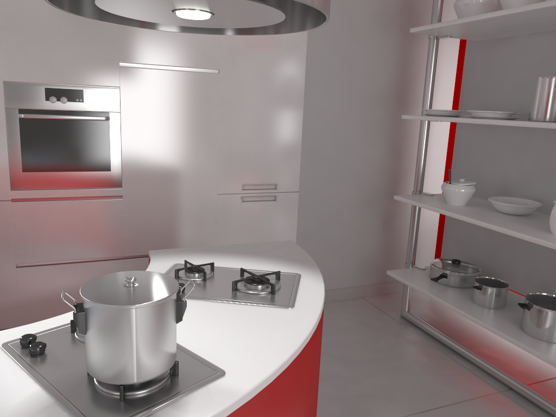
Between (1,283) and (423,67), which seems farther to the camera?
(423,67)

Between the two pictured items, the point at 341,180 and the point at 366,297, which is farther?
the point at 366,297

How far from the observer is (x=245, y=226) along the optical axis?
3316 mm

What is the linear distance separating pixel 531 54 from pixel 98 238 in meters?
2.79

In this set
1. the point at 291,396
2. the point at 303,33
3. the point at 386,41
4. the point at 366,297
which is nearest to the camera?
the point at 291,396

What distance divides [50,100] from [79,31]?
417mm

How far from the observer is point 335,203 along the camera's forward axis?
3.56 metres

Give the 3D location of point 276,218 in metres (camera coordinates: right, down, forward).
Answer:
(-0.01, 0.07, 3.39)

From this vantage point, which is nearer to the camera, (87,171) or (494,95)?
(87,171)

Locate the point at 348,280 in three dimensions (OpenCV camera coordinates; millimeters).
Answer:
(553, 561, 3756)

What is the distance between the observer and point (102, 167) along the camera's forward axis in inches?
113

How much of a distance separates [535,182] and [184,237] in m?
2.17

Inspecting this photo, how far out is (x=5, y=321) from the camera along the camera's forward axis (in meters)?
2.84

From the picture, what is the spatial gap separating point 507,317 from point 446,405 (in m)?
0.56

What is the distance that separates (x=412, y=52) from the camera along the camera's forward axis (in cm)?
355

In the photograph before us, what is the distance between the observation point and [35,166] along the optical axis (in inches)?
108

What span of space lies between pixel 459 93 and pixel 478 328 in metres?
1.76

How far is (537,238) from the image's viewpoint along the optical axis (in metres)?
2.15

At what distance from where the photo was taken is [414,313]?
3554mm

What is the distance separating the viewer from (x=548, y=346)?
2243 mm

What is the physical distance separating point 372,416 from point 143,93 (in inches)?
86.0

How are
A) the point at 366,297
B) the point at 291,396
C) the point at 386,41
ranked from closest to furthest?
the point at 291,396 < the point at 386,41 < the point at 366,297

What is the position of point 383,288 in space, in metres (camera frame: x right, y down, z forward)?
(0.85, 0.64, 3.88)
